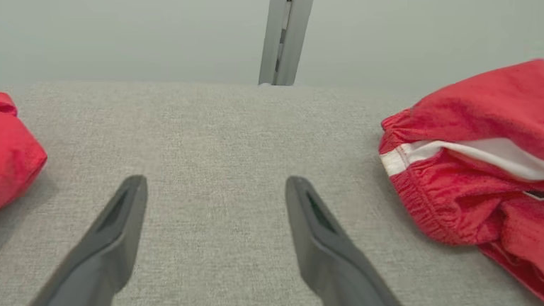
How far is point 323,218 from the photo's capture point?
0.300 ft

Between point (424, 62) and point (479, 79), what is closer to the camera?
point (479, 79)

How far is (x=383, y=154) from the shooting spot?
0.875 ft

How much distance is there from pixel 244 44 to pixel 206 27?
8.1cm

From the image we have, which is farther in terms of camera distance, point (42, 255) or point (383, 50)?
point (383, 50)

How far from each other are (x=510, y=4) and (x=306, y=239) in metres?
0.89

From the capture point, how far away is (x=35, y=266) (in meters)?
0.17

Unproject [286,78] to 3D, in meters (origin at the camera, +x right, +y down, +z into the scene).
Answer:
(0.028, -0.154, 0.749)

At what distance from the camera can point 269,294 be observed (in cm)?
18.6

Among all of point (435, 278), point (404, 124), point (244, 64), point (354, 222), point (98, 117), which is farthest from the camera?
point (244, 64)

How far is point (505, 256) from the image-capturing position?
0.752ft

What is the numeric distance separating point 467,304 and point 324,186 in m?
0.11

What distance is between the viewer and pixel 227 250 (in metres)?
0.20

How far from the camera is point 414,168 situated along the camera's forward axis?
0.24 meters

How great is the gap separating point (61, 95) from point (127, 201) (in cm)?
31.4

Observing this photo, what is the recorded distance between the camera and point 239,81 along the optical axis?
71.5cm

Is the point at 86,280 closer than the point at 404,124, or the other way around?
the point at 86,280

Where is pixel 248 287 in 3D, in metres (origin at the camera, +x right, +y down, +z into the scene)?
(-0.013, 0.073, 0.186)

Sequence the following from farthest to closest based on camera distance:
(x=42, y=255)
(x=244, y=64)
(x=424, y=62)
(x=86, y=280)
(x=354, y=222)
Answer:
(x=424, y=62), (x=244, y=64), (x=354, y=222), (x=42, y=255), (x=86, y=280)

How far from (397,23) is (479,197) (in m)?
0.59

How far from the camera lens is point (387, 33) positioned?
0.74 metres

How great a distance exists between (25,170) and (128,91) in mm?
191

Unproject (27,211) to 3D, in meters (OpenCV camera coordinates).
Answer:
(-0.154, 0.037, 0.195)
